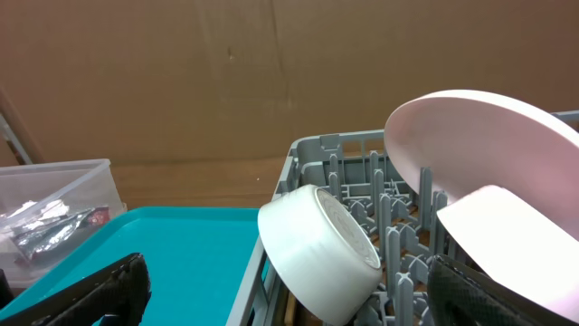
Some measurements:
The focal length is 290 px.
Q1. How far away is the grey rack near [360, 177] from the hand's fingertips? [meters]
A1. 0.371 meters

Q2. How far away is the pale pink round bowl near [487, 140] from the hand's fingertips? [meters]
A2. 0.224 meters

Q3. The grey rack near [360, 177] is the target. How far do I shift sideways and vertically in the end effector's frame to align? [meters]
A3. 0.110 meters to the right; 0.137 meters down

